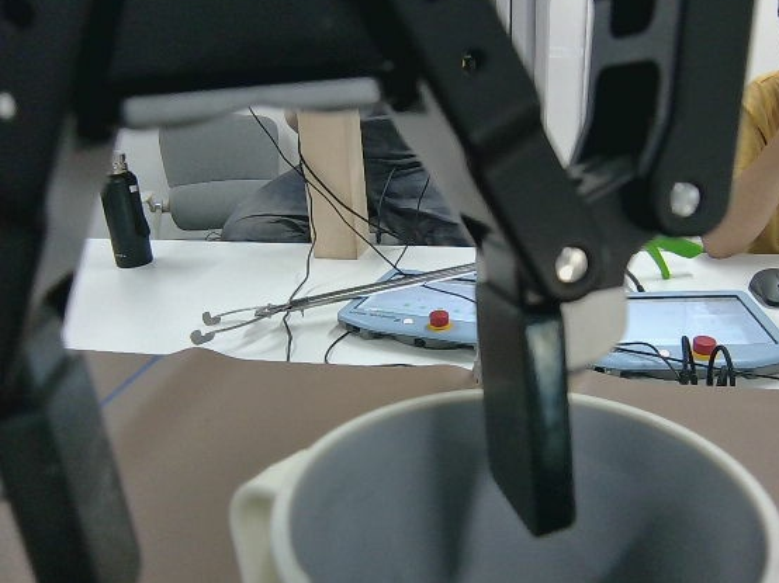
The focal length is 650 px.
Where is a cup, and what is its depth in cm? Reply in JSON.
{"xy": [385, 520], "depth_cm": 14.0}
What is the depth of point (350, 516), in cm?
13.3
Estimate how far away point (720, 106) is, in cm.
9.7
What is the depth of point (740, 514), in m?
0.123
